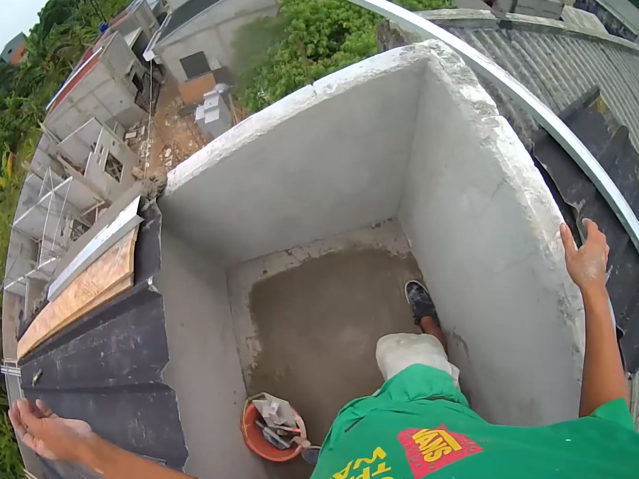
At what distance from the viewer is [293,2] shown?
4515mm

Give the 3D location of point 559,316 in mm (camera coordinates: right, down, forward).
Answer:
(428, 136, 378)

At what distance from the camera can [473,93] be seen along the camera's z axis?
0.545 m

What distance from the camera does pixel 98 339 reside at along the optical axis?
2.622ft

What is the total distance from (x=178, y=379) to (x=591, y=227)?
112.2 centimetres

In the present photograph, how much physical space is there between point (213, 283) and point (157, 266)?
0.574 meters

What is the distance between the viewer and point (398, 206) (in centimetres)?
132.7

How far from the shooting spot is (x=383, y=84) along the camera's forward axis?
25.93 inches

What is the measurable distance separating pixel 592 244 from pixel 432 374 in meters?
0.362

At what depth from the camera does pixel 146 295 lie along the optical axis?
69.0 cm

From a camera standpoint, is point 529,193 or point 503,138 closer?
point 529,193

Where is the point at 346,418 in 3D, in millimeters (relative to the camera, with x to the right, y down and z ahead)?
(49, 345, 487)

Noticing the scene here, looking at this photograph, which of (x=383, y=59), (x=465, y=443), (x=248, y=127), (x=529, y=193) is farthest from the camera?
(x=248, y=127)

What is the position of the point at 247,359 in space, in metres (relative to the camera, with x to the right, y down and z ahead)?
(-0.359, 0.585, 1.317)

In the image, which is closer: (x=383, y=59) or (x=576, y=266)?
(x=576, y=266)

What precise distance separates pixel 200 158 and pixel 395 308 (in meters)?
1.011

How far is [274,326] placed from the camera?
134.9 cm

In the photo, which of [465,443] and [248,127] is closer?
[465,443]

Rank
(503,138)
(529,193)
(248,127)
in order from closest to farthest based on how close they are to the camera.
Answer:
(529,193), (503,138), (248,127)

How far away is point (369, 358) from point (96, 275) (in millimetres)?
1173

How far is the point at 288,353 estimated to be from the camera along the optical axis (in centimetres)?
129.3

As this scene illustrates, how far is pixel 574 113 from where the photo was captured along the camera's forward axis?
70.6cm

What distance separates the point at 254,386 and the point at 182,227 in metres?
0.812
